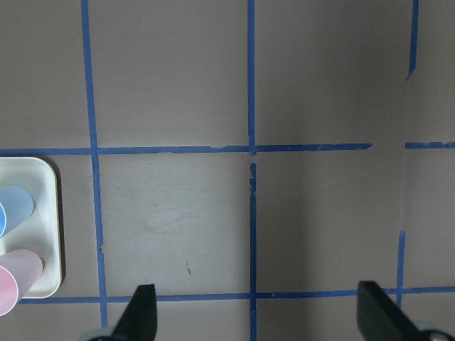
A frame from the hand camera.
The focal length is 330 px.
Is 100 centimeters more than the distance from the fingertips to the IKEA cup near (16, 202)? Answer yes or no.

Yes.

